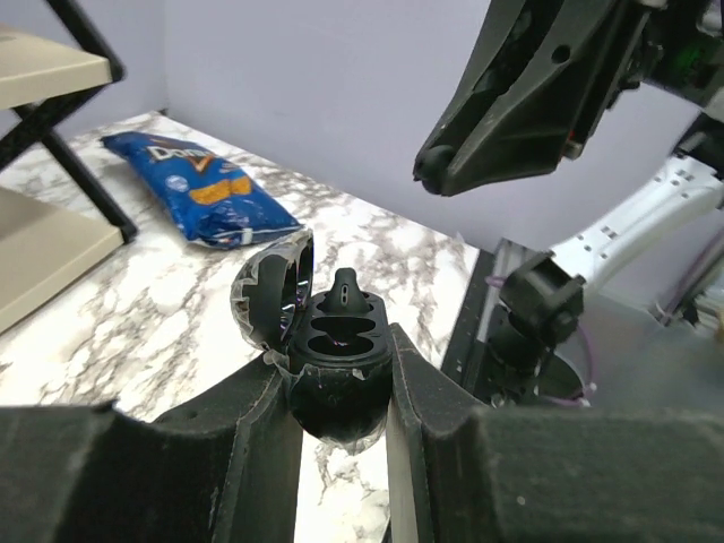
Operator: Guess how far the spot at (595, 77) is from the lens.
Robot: The spot at (595, 77) sits about 0.22 m away.
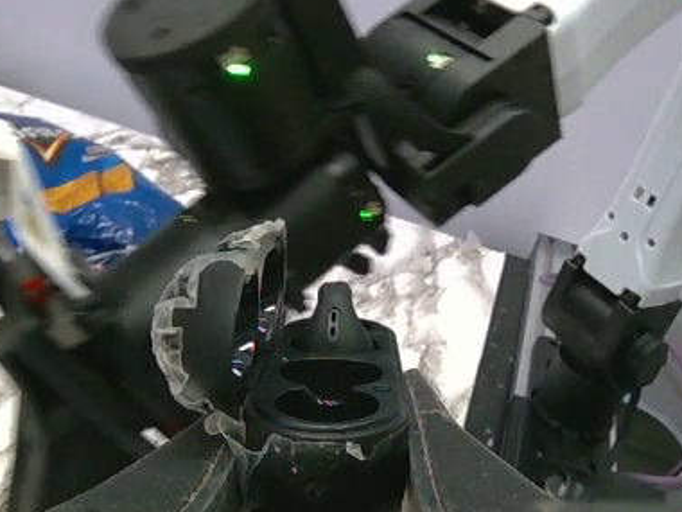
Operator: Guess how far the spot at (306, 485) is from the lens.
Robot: The spot at (306, 485) sits about 0.09 m away.
